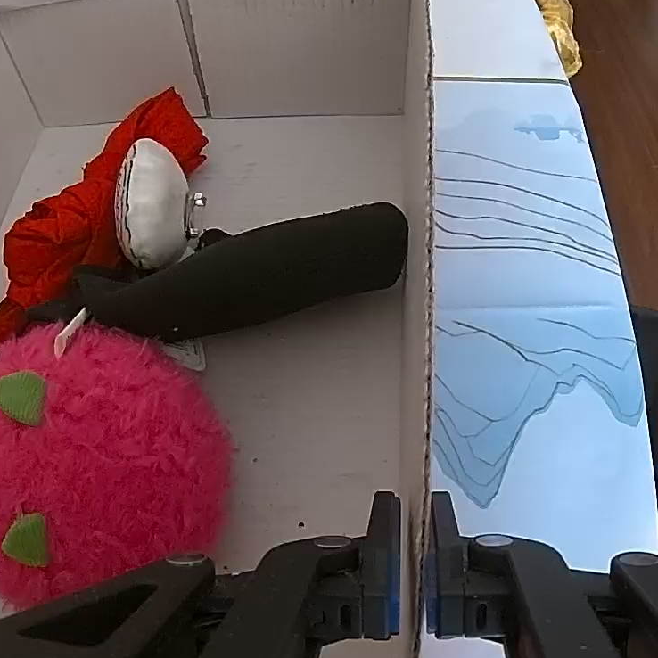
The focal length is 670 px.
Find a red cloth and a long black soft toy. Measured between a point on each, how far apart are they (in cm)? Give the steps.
Red cloth: pixel (66, 231), depth ≈ 22.4 cm
Long black soft toy: pixel (283, 267), depth ≈ 22.4 cm
Gap across the image ≈ 8.7 cm
Depth gap = 22.4 − 22.4 = 0.0 cm
Total distance = √(gap across the image² + depth gap²) = √(8.7² + 0.0²) = 8.7 cm
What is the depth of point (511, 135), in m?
0.316
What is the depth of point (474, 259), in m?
0.279
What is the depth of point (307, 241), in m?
0.227
